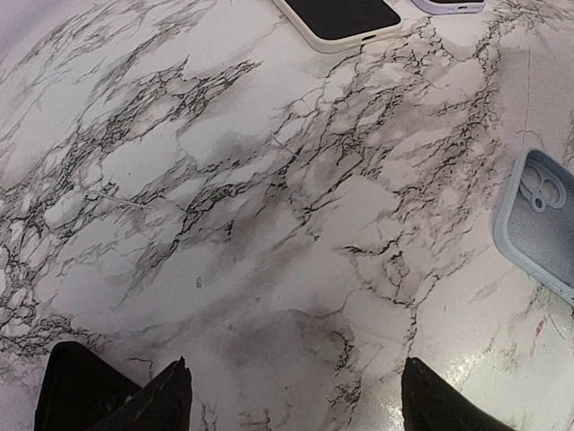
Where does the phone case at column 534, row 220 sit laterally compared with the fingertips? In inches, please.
right by 5.7 inches

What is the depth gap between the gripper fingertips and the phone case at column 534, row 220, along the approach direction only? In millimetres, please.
~67 millimetres

